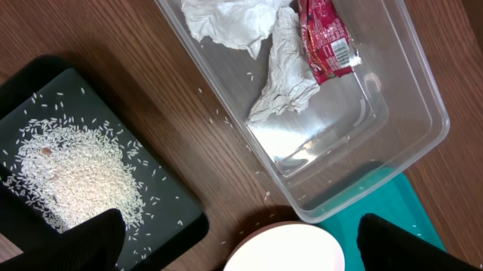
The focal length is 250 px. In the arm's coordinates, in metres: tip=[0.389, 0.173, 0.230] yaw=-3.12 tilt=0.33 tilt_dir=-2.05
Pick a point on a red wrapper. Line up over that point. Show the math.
Red wrapper: at (326, 37)
Spot straight below the gripper: (213, 131)
Gap right in the picture ≈ 0.130 m
Gap up in the picture ≈ 0.115 m
Picture right, in the arm's axes = (cos(yaw), sin(yaw)) = (cos(-3.12), sin(-3.12)) = (-1.000, -0.022)
Picture up, in the arm's axes = (-sin(yaw), cos(yaw)) = (0.022, -1.000)
Move = gap right × picture right + gap up × picture up = 0.130 × (-1.000, -0.022) + 0.115 × (0.022, -1.000) = (-0.127, -0.118) m
Target = tip + move = (0.389, 0.173) + (-0.127, -0.118) = (0.262, 0.055) m
Distance to move = √((-0.127)² + (-0.118)²) = 0.173 m
Lined up before moving (within 0.02 m)? 0.173 ≥ 0.02, so no
